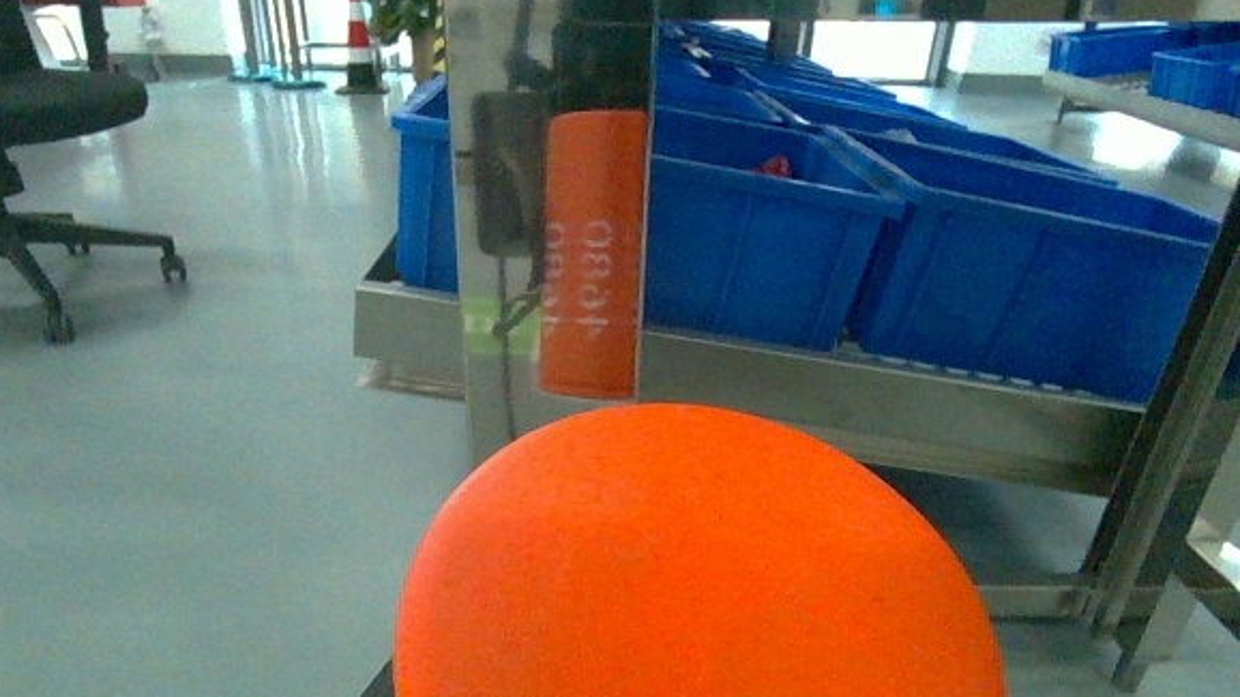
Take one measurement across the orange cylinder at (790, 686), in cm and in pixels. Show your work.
Actual span: about 4.7 cm
Opposite edges: (395, 686), (1005, 686)
Apparent span = 1005 - 395 = 610 px
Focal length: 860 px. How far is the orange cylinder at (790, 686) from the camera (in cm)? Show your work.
Depth = focal length * actual span / apparent span = 860 * 4.7 / 610 = 6.6 cm
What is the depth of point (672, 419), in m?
0.075
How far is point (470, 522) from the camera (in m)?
0.070
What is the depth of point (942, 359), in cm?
88.9
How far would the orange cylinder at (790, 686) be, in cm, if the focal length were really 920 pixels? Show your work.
Depth = focal length * actual span / apparent span = 920 * 4.7 / 610 = 7.1 cm
